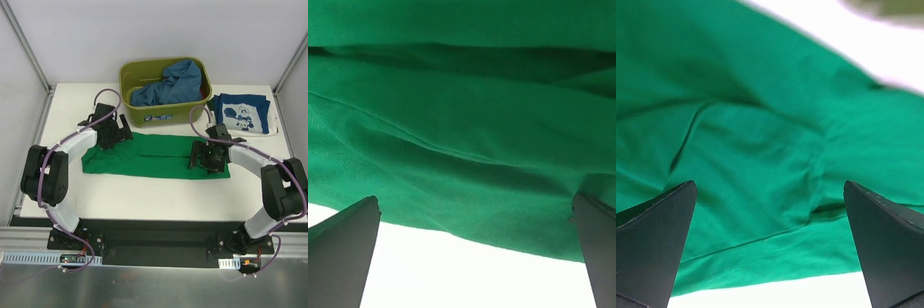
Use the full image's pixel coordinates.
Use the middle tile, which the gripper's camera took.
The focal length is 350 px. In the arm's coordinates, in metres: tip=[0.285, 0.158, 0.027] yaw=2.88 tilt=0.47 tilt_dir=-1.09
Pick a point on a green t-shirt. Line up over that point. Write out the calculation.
Green t-shirt: at (478, 81)
Going straight down, the gripper lands at: (480, 195)
Gap right in the picture ≈ -0.002 m
Gap up in the picture ≈ 0.051 m
Picture right, in the arm's axes = (cos(yaw), sin(yaw)) = (cos(2.88), sin(2.88)) = (-0.966, 0.259)
Picture up, in the arm's axes = (-sin(yaw), cos(yaw)) = (-0.259, -0.966)
Move = gap right · picture right + gap up · picture up = -0.002 · (-0.966, 0.259) + 0.051 · (-0.259, -0.966) = (-0.011, -0.050) m
New position = tip + move = (0.285, 0.158) + (-0.011, -0.050) = (0.274, 0.108) m
Distance to move = √((-0.011)² + (-0.050)²) = 0.051 m
Lined up before moving (within 0.02 m)? 0.051 ≥ 0.02, so no
